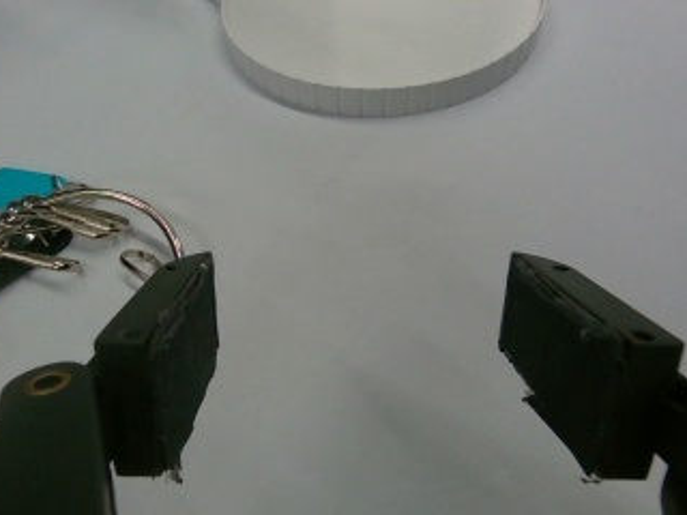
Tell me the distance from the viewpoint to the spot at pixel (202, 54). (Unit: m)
Estimated at 0.248m.
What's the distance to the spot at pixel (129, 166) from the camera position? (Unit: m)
0.205m or so.
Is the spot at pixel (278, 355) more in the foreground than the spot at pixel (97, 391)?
no
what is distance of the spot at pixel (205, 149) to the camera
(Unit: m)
Somewhere near 0.210m.
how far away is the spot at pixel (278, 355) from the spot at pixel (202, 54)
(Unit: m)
About 0.178m.
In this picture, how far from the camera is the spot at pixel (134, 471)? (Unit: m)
Roughly 0.068m.
